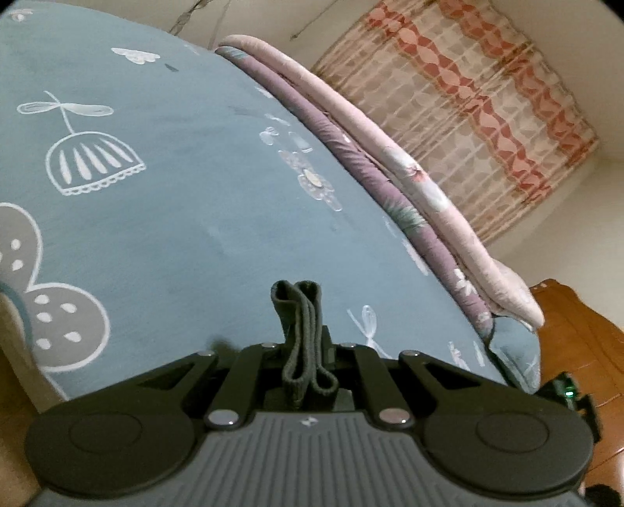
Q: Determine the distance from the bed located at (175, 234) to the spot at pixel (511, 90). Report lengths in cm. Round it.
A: About 294 cm.
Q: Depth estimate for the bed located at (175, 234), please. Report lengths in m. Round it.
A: About 0.23 m.
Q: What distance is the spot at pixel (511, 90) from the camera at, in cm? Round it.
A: About 180 cm.
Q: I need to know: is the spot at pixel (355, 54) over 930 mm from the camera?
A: Yes.
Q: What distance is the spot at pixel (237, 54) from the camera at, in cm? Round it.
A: About 98 cm.
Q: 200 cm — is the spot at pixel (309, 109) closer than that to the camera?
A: Yes.
